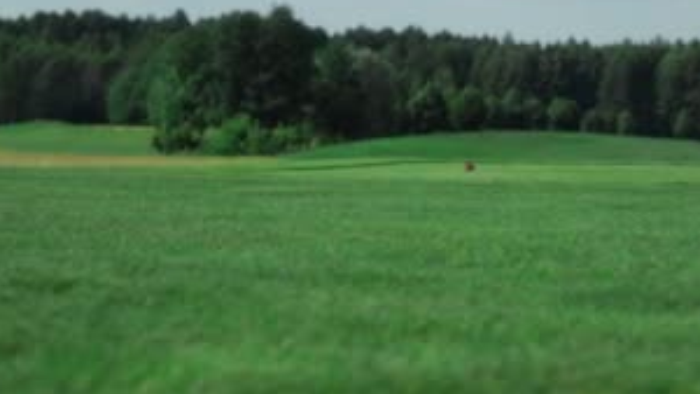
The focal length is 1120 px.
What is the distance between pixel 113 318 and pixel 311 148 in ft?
225

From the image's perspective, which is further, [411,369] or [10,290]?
[10,290]

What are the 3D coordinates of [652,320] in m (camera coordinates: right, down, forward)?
(2.16, 0.89, 7.92)

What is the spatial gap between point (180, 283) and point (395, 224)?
21.7 feet

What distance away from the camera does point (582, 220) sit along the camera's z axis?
17145 mm

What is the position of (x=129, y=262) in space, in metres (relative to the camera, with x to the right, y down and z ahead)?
(-2.03, 0.60, 10.37)

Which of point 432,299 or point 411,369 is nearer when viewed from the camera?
point 411,369

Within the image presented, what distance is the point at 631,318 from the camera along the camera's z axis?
799cm

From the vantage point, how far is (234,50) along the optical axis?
261 ft

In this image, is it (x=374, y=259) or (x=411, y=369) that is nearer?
(x=411, y=369)

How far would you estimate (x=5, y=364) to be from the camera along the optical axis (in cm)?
619

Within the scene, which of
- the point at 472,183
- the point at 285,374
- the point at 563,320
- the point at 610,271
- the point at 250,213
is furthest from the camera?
the point at 472,183

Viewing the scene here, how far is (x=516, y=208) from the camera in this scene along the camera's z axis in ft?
64.9

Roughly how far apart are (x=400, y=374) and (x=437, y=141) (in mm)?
66063

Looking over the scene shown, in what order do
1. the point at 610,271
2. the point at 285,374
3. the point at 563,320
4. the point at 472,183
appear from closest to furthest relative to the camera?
the point at 285,374
the point at 563,320
the point at 610,271
the point at 472,183

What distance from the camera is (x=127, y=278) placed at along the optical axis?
929 cm

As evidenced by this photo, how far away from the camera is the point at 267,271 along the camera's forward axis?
10014 mm

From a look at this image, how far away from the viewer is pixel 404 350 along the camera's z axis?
6.64 metres

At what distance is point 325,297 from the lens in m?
8.56

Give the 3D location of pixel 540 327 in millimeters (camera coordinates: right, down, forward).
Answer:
(1288, 885, 7513)

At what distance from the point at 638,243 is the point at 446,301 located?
18.1 ft

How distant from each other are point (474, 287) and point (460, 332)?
81.6 inches

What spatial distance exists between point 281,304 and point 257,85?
72.3 meters
